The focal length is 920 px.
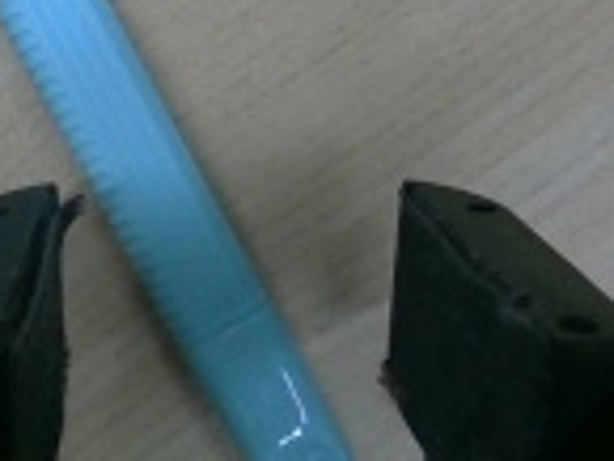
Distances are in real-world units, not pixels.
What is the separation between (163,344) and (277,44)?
0.041m

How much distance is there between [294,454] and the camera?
12.1 centimetres

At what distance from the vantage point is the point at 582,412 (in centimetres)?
7.3

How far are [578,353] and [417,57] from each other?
55mm

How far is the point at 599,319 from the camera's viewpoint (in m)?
0.074

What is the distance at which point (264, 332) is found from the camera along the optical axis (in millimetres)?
118

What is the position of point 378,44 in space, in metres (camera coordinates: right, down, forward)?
(0.008, -0.023, 0.116)

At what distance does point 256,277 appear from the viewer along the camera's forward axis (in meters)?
0.117

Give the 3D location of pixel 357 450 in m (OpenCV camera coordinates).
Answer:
(0.006, 0.029, 0.125)

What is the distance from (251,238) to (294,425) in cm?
2.5

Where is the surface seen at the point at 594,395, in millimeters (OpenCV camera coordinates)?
(21, 12, 73)

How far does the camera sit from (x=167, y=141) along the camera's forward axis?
111 mm

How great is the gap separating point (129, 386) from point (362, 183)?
4.0 cm

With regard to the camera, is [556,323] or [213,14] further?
[213,14]

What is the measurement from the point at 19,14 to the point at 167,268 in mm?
36

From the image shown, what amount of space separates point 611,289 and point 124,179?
65 millimetres

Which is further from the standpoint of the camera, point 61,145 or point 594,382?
point 61,145

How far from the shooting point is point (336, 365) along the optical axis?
0.402ft

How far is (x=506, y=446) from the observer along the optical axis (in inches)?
3.05

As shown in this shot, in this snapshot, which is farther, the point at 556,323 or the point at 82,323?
the point at 82,323

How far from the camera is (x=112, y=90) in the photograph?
108mm
